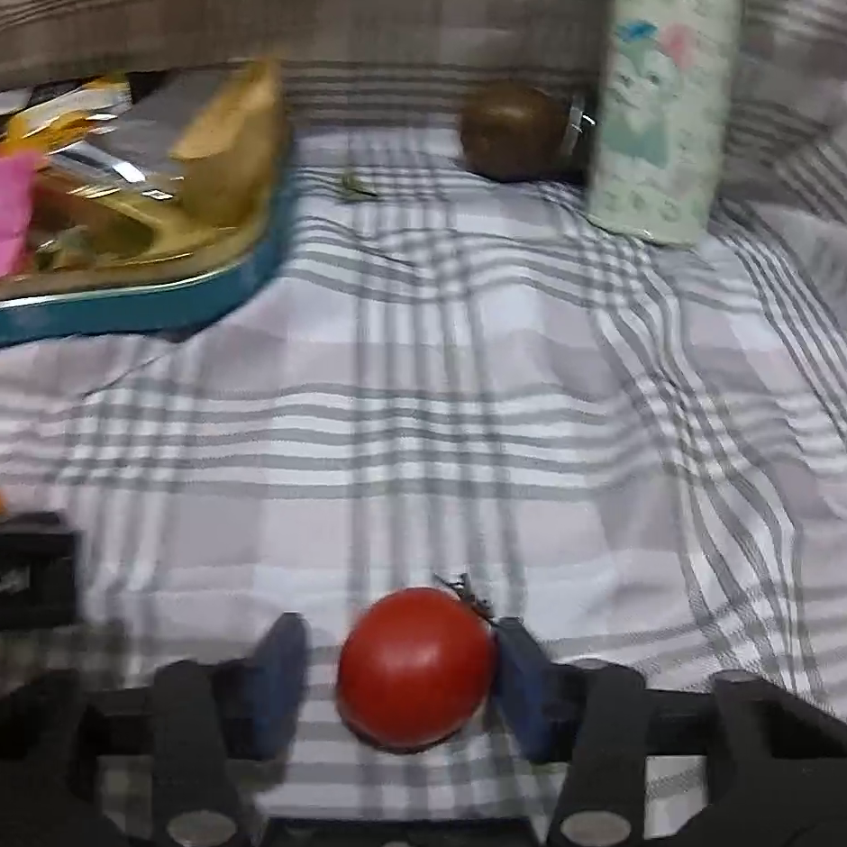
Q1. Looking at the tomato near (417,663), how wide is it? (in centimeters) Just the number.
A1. 3.0

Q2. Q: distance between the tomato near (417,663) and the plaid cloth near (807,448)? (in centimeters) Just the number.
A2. 17.9

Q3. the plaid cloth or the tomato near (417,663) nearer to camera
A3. tomato

